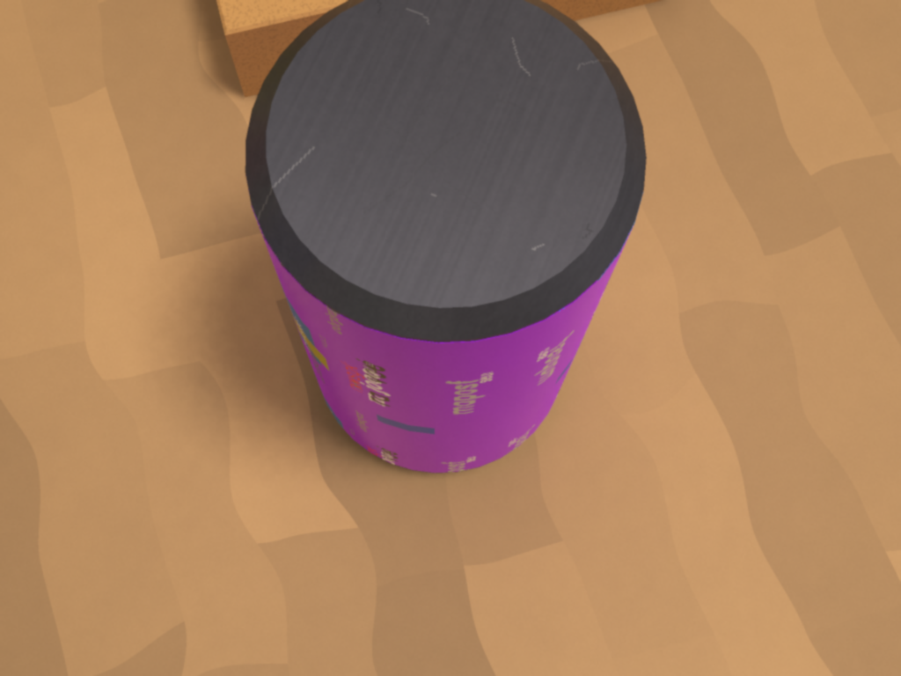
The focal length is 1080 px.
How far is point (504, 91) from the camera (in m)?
0.176
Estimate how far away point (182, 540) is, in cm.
27.4
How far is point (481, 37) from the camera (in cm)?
17.9
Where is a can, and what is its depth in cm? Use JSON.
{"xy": [443, 214], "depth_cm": 17.0}
